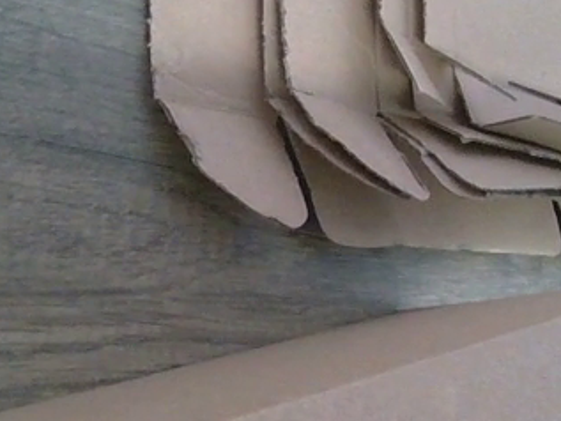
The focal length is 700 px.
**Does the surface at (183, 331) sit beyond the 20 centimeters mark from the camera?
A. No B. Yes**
B

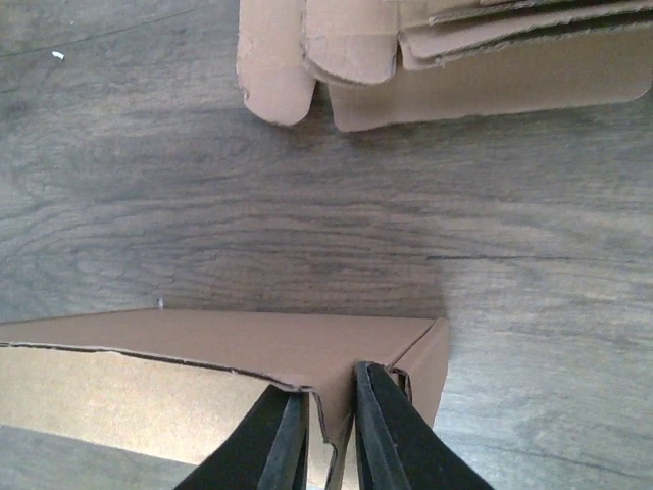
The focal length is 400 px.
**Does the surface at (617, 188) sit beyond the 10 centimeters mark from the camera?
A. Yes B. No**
A

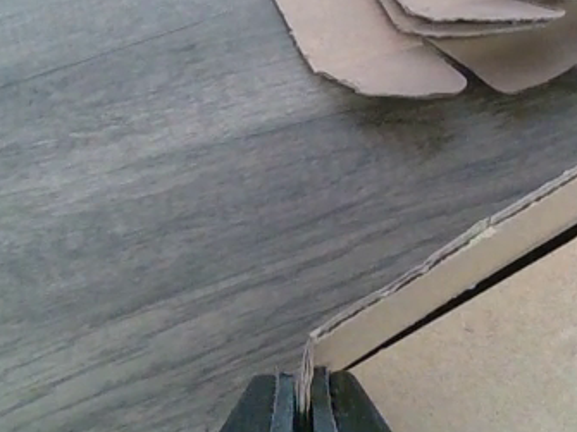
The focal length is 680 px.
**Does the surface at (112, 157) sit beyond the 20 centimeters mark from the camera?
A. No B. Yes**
B

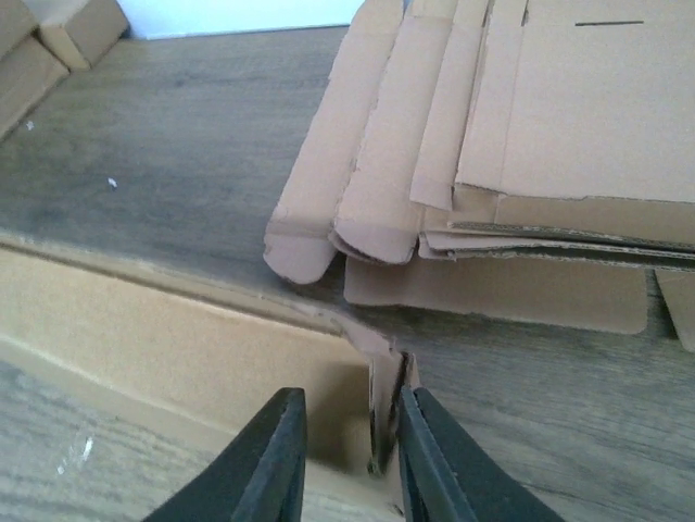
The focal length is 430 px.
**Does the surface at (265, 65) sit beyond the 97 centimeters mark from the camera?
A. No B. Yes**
A

